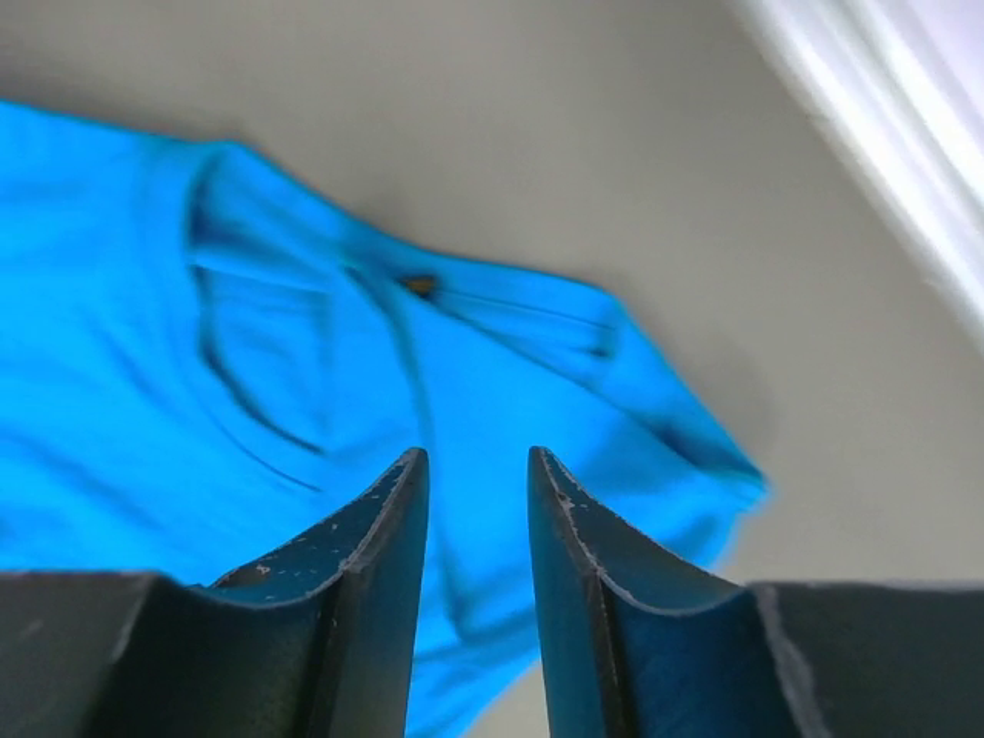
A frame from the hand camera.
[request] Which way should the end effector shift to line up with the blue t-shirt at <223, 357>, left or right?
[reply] left
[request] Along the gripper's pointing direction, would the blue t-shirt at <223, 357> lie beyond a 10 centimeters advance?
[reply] No
